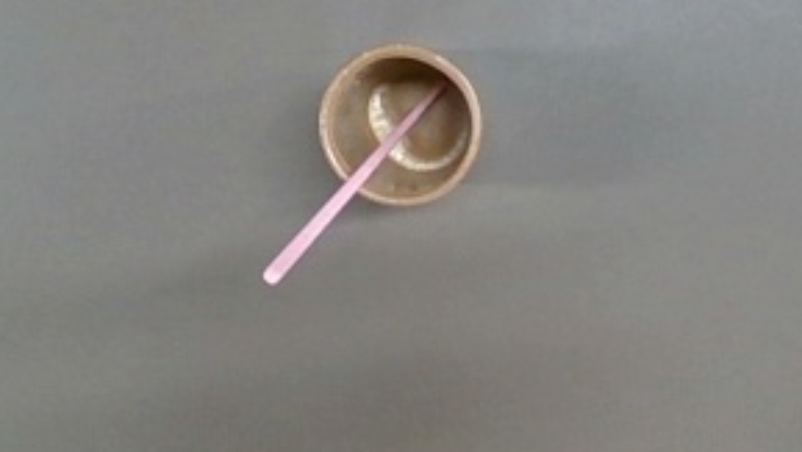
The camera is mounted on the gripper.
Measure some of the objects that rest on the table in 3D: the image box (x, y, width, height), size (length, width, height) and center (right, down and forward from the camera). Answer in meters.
brown cup: [319, 44, 164, 161], [0.088, 0.087, 0.059], [0.002, -0.059, 0.631] m

